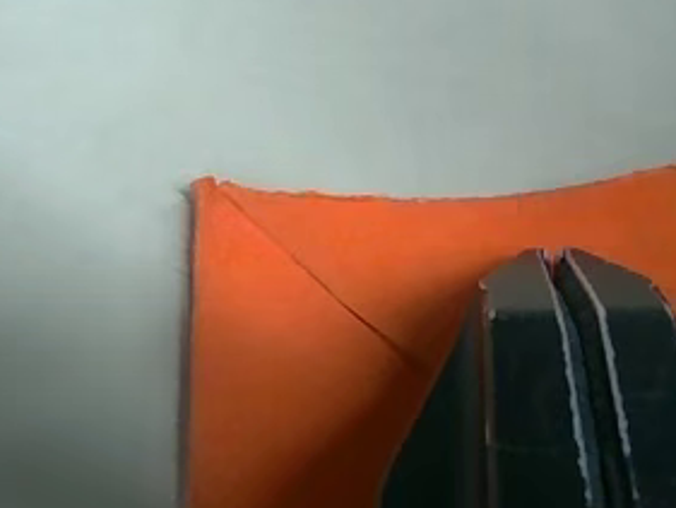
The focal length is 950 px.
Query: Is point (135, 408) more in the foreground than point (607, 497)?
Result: no
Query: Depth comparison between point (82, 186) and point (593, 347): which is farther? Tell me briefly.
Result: Depth comparison of point (82, 186) and point (593, 347): the farther is point (82, 186).
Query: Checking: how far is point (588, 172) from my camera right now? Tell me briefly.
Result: From the viewpoint of this photo, point (588, 172) is 4.6 inches away.
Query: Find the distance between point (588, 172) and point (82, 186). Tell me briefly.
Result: Point (82, 186) lies at a distance from point (588, 172) of about 2.4 inches.
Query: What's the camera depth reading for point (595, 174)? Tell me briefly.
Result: Measured from the camera, point (595, 174) is 4.6 inches away.
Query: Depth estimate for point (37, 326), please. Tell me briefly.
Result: Seen from the camera, point (37, 326) lies at a depth of 3.9 inches.
